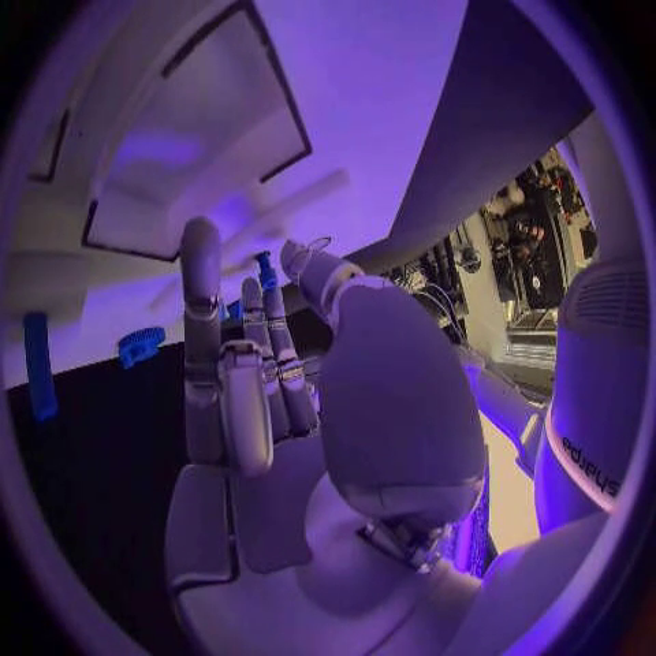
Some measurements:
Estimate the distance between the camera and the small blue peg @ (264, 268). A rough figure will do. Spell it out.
one hundred twenty-six millimetres
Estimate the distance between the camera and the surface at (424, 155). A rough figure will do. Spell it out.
ninety-one millimetres
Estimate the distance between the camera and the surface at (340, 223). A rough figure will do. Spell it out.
one hundred forty-six millimetres
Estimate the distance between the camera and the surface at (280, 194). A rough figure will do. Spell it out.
eighty-three millimetres
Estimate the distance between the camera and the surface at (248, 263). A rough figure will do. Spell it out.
one hundred thirty-four millimetres
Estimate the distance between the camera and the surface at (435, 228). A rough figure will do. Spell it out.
two hundred ninety-three millimetres
